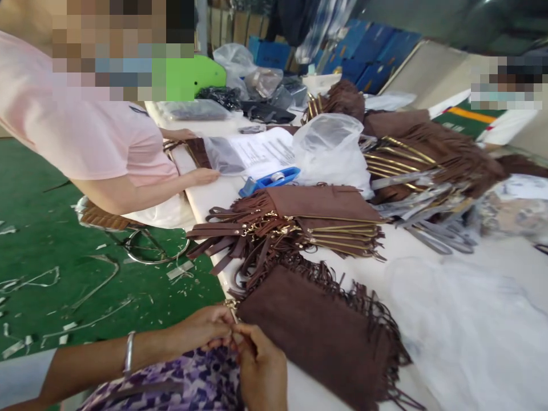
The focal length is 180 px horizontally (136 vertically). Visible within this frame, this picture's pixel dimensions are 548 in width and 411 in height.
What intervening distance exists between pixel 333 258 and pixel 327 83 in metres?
1.62

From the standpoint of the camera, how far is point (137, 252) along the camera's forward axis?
995 millimetres

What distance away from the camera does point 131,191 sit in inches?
13.54

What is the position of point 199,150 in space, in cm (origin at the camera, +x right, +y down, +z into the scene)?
(-29.8, -28.9, 67.3)

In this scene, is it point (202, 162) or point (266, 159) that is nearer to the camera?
point (202, 162)

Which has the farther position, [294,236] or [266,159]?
[266,159]

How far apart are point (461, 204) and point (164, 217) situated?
947 millimetres

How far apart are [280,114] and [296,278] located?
1.15m

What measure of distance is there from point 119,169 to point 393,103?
147.5 centimetres

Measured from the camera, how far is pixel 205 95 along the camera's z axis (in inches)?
38.66

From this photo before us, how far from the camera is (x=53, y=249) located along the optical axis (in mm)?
902

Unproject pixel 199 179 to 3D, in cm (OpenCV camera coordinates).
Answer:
(-23.2, -10.8, 52.2)

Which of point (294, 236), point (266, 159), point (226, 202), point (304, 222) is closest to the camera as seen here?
point (304, 222)

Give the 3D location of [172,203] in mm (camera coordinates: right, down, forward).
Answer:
(-363, -12, 589)

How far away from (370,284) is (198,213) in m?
0.53

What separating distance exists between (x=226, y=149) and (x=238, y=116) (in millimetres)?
555

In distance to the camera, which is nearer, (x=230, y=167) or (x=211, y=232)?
(x=211, y=232)

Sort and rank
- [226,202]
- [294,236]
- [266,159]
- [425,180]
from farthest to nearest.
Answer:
1. [266,159]
2. [425,180]
3. [226,202]
4. [294,236]

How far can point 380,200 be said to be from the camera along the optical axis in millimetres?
708

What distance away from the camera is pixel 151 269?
38.32 inches

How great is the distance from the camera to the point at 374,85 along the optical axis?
124.28 inches

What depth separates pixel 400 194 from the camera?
2.211 ft

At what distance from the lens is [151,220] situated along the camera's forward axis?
0.56m
